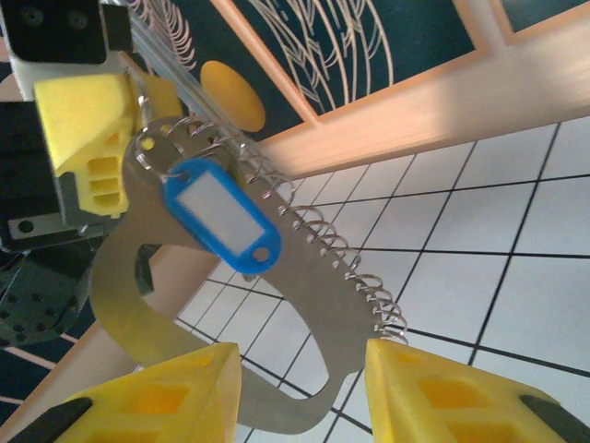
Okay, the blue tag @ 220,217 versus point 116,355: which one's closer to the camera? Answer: The blue tag @ 220,217.
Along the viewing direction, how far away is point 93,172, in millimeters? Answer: 132 mm.
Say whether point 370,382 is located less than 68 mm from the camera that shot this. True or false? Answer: False.
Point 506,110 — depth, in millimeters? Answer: 477 mm.
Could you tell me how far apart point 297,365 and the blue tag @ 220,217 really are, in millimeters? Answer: 348 mm.
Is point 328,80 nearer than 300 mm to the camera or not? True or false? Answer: False.
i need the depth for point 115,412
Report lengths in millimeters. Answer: 61 mm.
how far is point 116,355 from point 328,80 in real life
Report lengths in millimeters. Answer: 668 mm.
